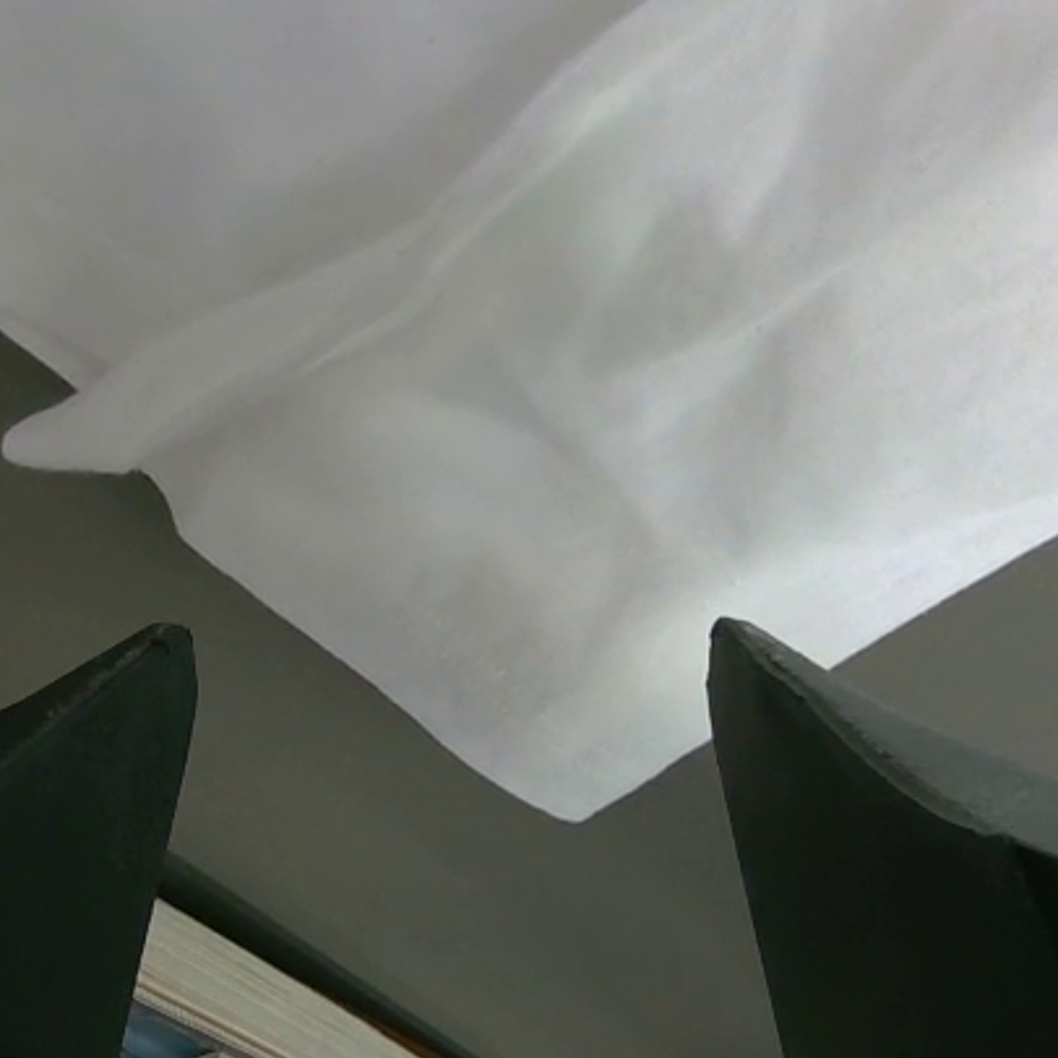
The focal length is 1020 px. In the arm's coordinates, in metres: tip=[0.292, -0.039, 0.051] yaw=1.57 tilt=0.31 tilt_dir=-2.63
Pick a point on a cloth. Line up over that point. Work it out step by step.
Cloth: at (564, 280)
Where the gripper would land: (478, 523)
Gap right in the image ≈ 0.012 m
Gap up in the image ≈ 0.045 m
Image right, in the arm's axes = (cos(yaw), sin(yaw)) = (cos(1.57), sin(1.57)) = (0.001, 1.000)
Image up, in the arm's axes = (-sin(yaw), cos(yaw)) = (-1.000, 0.001)
Move = gap right × image right + gap up × image up = 0.012 × (0.001, 1.000) + 0.045 × (-1.000, 0.001) = (-0.045, 0.012) m
Goal = tip + move = (0.292, -0.039) + (-0.045, 0.012) = (0.247, -0.027) m
Length of the move = √((-0.045)² + 0.012²) = 0.047 m
Lined up to begin with (within 0.02 m)? 0.047 ≥ 0.02, so no
